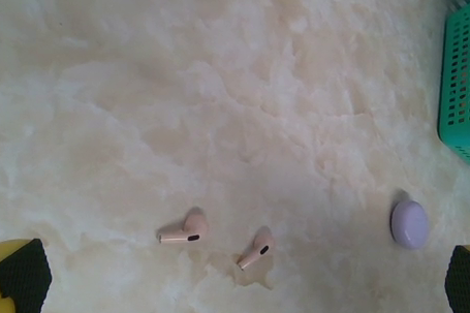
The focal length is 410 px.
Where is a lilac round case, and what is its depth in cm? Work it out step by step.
Position in the image: (409, 222)
Opposite edges: (409, 200), (409, 248)
Apparent size = 248 − 200 = 48 px
Actual size ≈ 4.6 cm
Distance from the camera = focal length × actual size ÷ apparent size = 410 × 4.6 ÷ 48 = 39.3 cm
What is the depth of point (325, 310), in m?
0.332
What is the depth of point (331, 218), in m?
0.352
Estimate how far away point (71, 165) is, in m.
0.219
